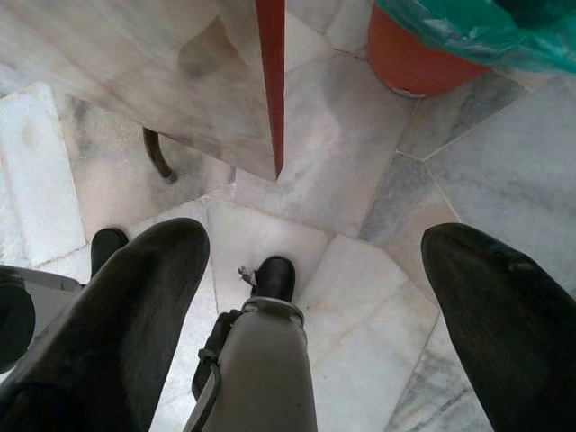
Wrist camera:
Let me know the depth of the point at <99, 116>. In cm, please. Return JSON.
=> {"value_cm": 63}
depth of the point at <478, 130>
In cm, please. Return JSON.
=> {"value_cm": 61}
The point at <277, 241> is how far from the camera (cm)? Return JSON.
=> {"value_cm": 63}
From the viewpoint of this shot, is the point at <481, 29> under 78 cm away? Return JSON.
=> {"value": true}
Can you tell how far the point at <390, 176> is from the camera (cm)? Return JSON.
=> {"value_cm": 62}
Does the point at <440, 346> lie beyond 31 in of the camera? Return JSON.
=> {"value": false}
